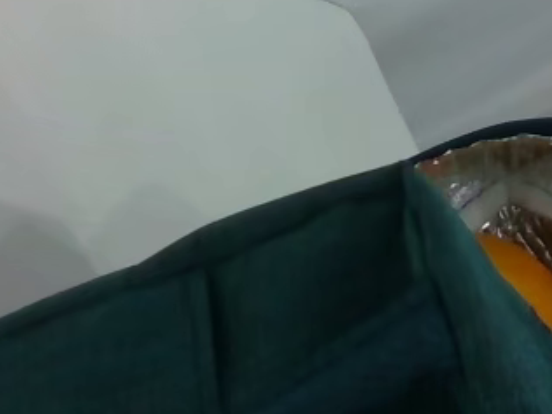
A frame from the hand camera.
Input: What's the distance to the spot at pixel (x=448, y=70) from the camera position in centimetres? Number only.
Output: 109.2
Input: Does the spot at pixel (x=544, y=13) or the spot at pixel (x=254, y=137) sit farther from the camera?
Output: spot at pixel (x=544, y=13)
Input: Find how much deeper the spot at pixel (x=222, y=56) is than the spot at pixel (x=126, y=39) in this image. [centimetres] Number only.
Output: 8.3
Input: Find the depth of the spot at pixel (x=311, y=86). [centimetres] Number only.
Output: 68.2
